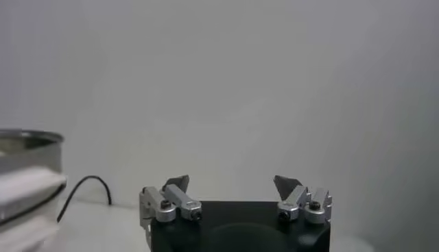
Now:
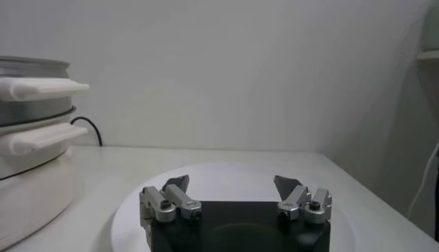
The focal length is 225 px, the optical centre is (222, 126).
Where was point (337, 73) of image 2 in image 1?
[385, 141]
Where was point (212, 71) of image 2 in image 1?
[231, 133]
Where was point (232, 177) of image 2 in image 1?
out of view
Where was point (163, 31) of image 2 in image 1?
[181, 90]
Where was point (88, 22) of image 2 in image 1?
[110, 81]
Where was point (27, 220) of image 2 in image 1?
out of view
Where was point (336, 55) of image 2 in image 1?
[382, 119]
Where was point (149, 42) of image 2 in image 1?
[166, 100]
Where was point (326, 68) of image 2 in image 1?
[369, 135]
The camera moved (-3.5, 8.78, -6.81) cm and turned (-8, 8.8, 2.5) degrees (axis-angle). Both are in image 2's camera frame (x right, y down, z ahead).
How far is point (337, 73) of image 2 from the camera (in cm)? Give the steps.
Same point in image 1: (385, 141)
Lens distortion: small
Without the rotation = (385, 141) rotated by (8, -8.8, -2.5) degrees = (337, 104)
Disparity in y = 104 − 73 = 31 px
Pixels from centre = 104 − 126 = -22 px
Depth = (focal length × move down − pixels from centre × move ahead) ÷ disparity = (225 × 8.78 − (-22) × (-6.81)) ÷ 31 = (1975.5 − 149.82) ÷ 31 = 1825.68 ÷ 31 = 58.9 cm
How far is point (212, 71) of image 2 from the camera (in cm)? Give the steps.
Same point in image 1: (231, 133)
Lens distortion: small
Without the rotation = (231, 133) rotated by (8, -8.8, -2.5) degrees = (196, 102)
Disparity in y = 102 − 71 = 31 px
Pixels from centre = 102 − 126 = -24 px
Depth = (focal length × move down − pixels from centre × move ahead) ÷ disparity = (225 × 8.78 − (-24) × (-6.81)) ÷ 31 = (1975.5 − 163.44) ÷ 31 = 1812.06 ÷ 31 = 58.5 cm
